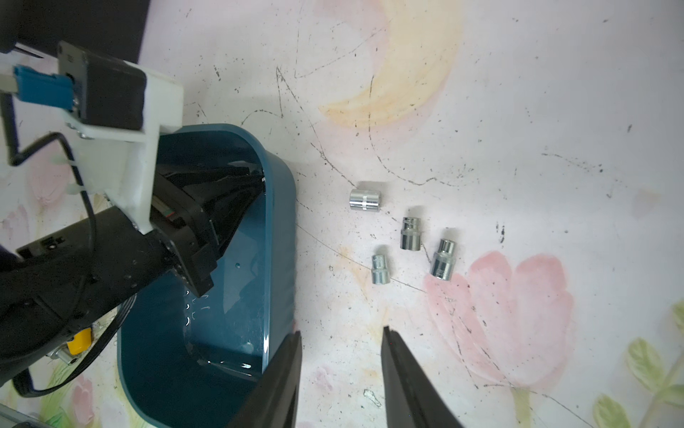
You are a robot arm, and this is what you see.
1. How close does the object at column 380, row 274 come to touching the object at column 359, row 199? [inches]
1.4
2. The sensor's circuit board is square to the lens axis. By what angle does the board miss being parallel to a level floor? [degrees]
16
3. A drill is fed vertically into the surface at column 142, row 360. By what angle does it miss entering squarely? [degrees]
81
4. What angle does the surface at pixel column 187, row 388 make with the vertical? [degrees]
5
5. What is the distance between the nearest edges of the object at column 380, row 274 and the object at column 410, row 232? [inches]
0.7
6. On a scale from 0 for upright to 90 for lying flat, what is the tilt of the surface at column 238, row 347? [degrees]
88
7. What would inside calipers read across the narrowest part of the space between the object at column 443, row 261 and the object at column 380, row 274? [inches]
1.4
